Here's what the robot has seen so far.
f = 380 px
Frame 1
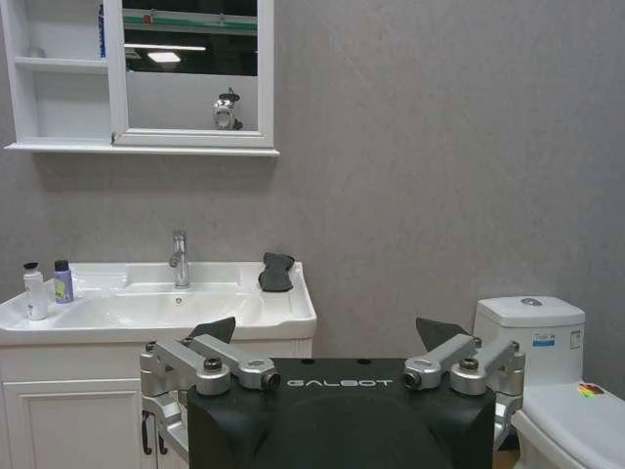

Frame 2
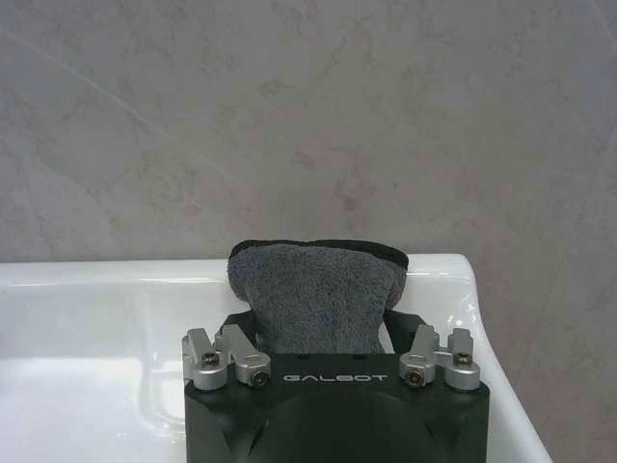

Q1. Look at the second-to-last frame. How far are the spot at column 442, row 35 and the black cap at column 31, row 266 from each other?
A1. 4.5 feet

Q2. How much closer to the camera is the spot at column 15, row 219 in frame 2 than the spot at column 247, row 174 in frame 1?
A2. 3.4 feet

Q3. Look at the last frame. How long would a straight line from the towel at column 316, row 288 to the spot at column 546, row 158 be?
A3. 0.5 feet

